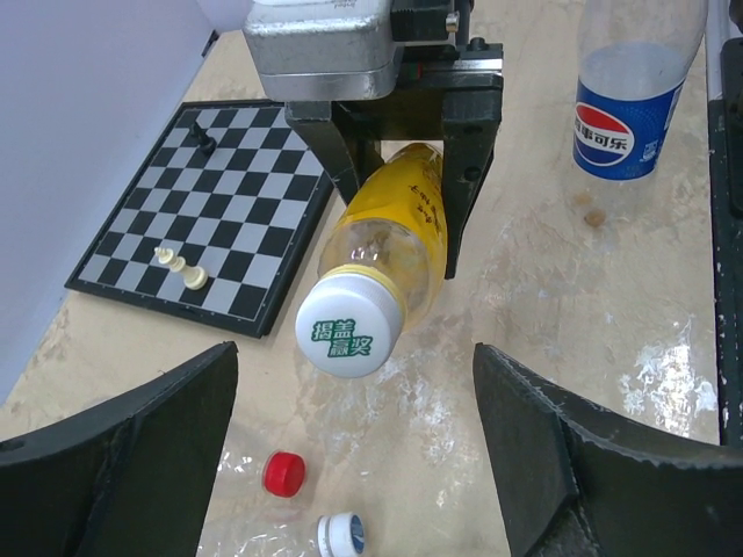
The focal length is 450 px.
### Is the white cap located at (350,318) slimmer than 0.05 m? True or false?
True.

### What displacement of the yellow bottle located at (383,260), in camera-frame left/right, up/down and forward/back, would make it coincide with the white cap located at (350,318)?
Left 0.010 m, then down 0.018 m, then back 0.024 m.

